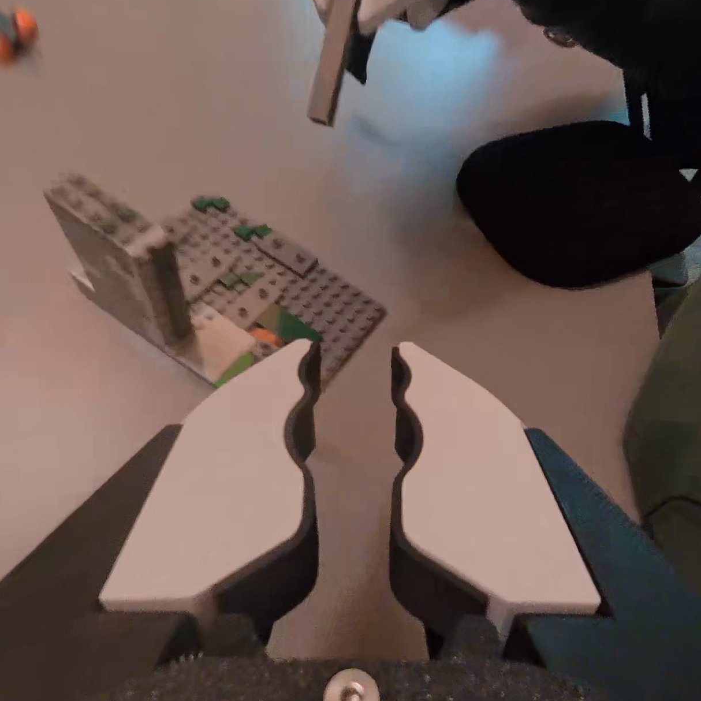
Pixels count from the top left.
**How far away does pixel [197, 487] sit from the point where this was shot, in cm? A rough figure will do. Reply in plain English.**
Pixel [197, 487] lies at roughly 8 cm from the camera.

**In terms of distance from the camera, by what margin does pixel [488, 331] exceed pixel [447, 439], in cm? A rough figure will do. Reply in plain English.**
The extra depth of pixel [488, 331] over pixel [447, 439] is 19 cm.

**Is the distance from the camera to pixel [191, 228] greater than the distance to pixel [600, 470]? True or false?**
true

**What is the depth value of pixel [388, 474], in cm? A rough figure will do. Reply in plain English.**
The depth of pixel [388, 474] is 22 cm.

